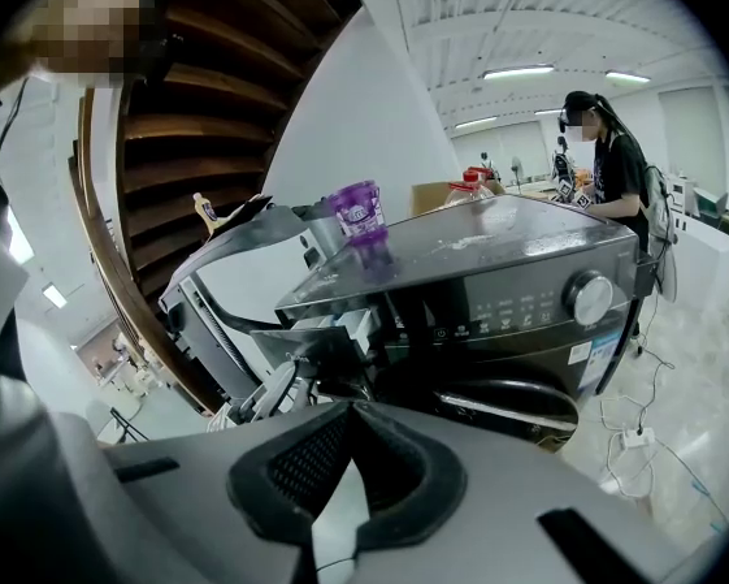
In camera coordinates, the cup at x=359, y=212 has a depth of 58.0cm.
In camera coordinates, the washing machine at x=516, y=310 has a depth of 20.4cm.
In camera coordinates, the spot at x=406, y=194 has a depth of 146.7cm.
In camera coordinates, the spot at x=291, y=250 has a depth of 62.4cm.
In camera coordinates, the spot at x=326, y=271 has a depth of 44.7cm.
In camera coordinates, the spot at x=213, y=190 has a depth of 124.9cm.
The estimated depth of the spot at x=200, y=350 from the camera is 65.3cm.
